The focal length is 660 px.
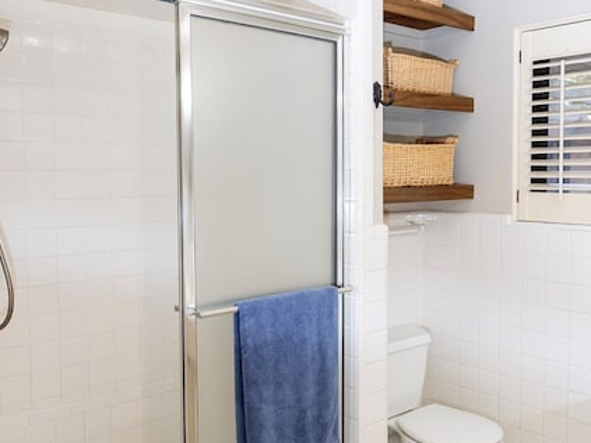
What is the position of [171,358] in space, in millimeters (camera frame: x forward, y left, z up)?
(2819, 526, -582)

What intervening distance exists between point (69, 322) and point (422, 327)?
1545 millimetres

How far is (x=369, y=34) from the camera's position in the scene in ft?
7.41

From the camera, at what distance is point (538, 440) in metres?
2.72

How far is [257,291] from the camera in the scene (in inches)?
80.9

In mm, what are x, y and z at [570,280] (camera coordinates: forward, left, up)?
(2593, -1117, -238)

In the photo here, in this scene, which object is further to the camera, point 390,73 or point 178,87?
point 390,73

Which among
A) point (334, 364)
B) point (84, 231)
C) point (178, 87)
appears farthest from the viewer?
point (84, 231)

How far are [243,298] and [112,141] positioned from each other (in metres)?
1.04

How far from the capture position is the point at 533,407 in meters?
2.73

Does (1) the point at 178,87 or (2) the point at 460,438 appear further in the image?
(2) the point at 460,438

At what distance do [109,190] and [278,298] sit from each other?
39.6 inches

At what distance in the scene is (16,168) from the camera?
2.47 meters

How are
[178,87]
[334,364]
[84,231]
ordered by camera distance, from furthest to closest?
[84,231] > [334,364] > [178,87]

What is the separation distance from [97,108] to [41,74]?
23cm

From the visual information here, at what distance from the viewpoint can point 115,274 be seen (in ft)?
8.90

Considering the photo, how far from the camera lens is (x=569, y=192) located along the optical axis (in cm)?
260

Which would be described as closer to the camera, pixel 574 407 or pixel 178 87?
pixel 178 87

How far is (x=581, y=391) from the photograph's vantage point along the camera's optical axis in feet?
8.42

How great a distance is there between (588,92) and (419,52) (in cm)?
79

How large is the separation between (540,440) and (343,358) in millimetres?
1062

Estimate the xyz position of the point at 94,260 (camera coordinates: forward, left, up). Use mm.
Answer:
(2657, 795, -156)

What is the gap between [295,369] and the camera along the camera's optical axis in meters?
2.08
